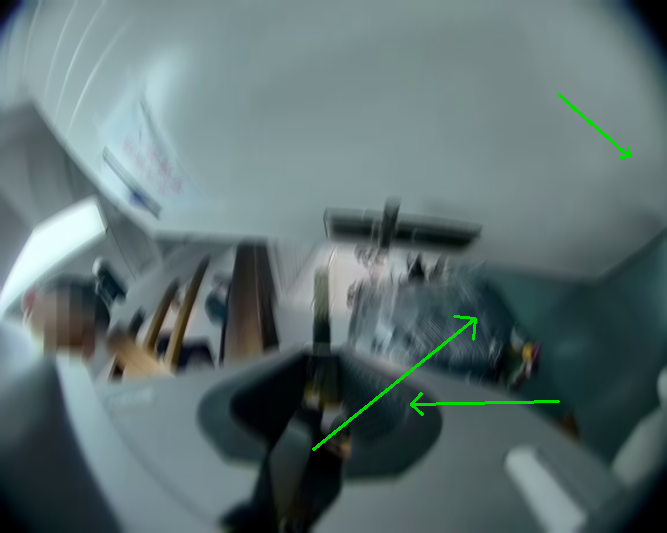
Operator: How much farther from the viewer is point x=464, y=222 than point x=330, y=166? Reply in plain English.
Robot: From the camera, point x=464, y=222 is more distant than point x=330, y=166 by 3.7 centimetres.
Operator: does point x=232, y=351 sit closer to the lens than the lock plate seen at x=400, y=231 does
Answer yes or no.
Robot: no
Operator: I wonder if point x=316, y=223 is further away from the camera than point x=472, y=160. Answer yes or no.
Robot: yes
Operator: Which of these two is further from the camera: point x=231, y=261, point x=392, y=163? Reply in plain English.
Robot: Measured from the camera, the farther of point x=231, y=261 and point x=392, y=163 is point x=231, y=261.
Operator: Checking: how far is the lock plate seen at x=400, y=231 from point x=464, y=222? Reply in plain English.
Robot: Taking depth into account, the lock plate seen at x=400, y=231 and point x=464, y=222 are 12.4 centimetres apart.
